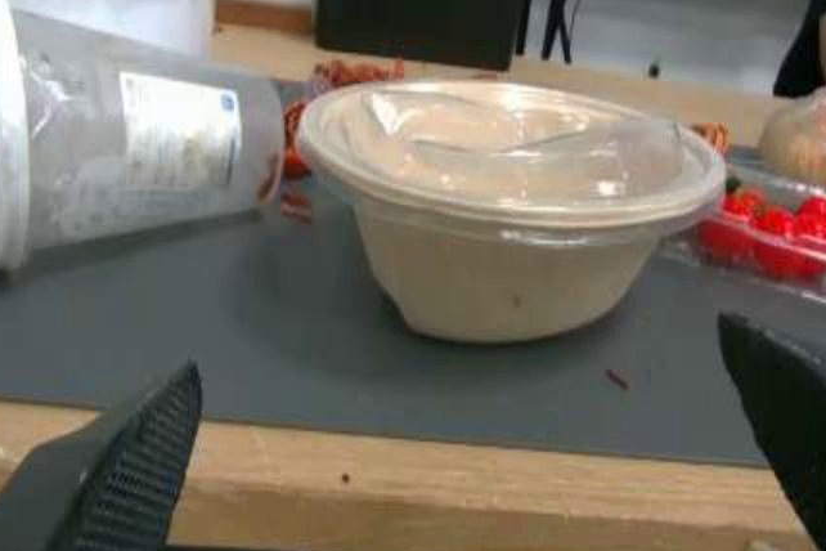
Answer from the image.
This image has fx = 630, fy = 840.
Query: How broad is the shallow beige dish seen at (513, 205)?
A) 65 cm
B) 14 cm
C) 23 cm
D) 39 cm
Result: B)
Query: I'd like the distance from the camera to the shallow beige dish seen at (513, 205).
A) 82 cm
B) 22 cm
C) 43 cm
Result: B)
